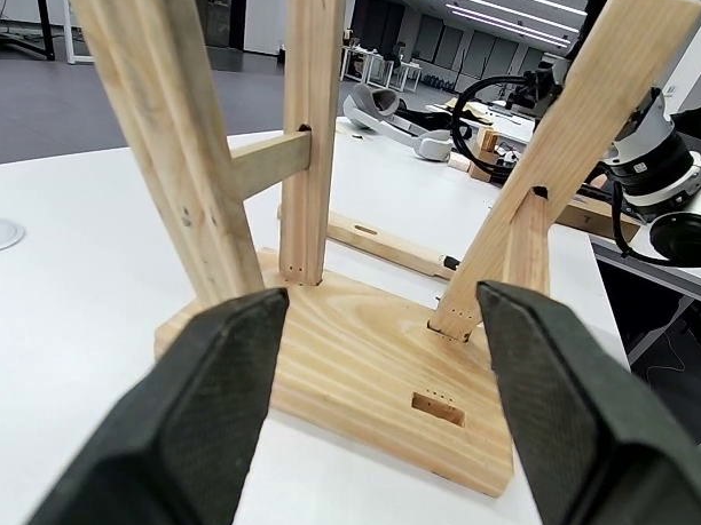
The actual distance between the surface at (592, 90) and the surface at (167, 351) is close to 23.7 cm.
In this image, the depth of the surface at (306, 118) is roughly 24.7 cm.
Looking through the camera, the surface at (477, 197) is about 75.4 cm away.
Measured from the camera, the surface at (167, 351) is 6.3 cm away.
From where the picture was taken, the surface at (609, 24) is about 17.6 cm away.
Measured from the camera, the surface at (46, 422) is 19.1 cm away.
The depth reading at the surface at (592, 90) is 19.0 cm.
